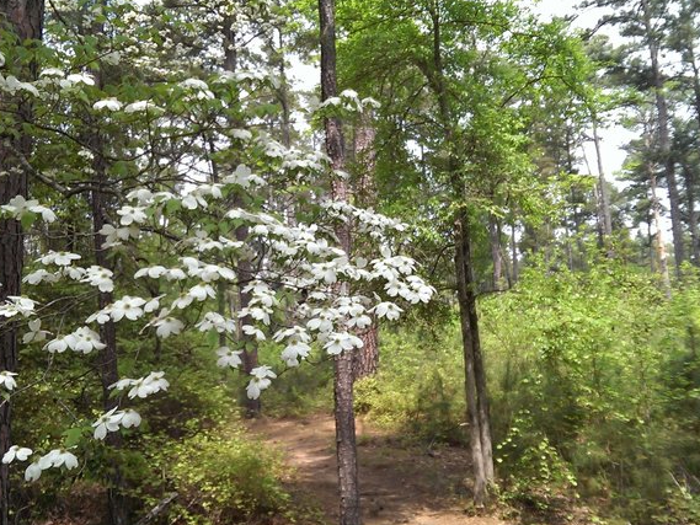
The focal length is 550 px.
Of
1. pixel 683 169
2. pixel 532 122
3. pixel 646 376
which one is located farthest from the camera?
pixel 683 169

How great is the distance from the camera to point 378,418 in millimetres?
10804

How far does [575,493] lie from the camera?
650cm

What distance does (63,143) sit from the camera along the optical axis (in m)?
3.57

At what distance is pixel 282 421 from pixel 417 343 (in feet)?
13.0

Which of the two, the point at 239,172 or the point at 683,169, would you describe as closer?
the point at 239,172

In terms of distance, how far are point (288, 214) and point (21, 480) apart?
497cm

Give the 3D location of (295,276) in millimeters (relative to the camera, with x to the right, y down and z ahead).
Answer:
(-308, 77, 3081)

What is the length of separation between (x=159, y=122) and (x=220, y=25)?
34.2 ft

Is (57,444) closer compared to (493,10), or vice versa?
(57,444)

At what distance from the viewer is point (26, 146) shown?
3.55 m

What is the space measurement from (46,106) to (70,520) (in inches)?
253

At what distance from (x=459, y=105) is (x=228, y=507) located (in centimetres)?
591

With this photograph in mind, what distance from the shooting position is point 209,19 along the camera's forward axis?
33.5ft

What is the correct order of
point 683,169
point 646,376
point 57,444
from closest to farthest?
point 57,444
point 646,376
point 683,169

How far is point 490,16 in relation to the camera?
23.3 feet

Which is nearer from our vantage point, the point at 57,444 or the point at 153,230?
the point at 153,230

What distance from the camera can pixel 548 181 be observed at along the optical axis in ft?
22.5

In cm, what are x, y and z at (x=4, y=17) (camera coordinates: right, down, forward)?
(-205, -145, 319)

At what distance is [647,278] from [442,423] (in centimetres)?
418

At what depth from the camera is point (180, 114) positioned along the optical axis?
2975 millimetres

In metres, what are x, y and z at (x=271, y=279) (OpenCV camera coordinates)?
(-0.42, 0.09, 2.87)

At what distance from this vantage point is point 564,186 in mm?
6731
